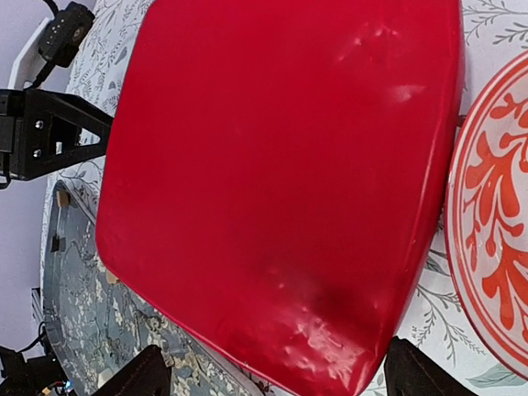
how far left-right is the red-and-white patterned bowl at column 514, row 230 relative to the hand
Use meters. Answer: Right: 0.100 meters.
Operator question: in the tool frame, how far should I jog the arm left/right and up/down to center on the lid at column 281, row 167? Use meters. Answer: Right: 0.002 meters; up: 0.050 meters.
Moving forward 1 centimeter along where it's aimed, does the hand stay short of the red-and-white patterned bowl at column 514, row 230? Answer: Yes.
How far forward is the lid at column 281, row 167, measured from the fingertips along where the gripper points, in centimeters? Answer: Roughly 4.8 centimeters.
